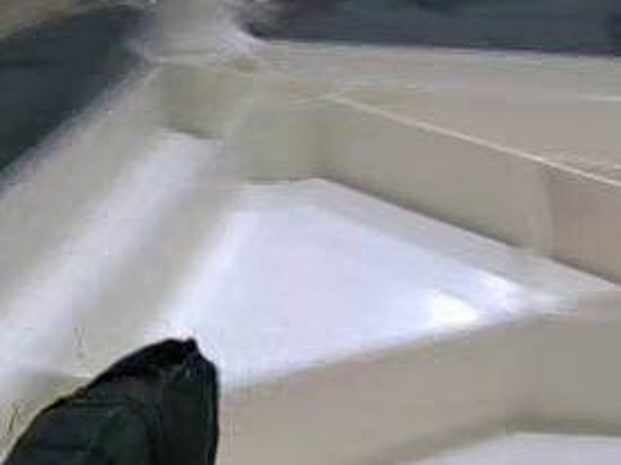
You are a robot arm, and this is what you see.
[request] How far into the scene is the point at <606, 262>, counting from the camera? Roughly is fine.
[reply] Roughly 11 in.
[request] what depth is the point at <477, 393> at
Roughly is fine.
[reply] Roughly 8 in.
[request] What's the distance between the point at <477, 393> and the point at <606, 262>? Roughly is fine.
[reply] Roughly 4 in.
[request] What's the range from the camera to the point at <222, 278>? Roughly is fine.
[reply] Roughly 11 in.
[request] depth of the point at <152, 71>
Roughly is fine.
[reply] Roughly 15 in.
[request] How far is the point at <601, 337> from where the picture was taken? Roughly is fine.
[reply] Roughly 8 in.
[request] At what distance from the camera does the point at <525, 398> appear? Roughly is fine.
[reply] Roughly 8 in.
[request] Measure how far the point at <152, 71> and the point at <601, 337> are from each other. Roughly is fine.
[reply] Roughly 10 in.
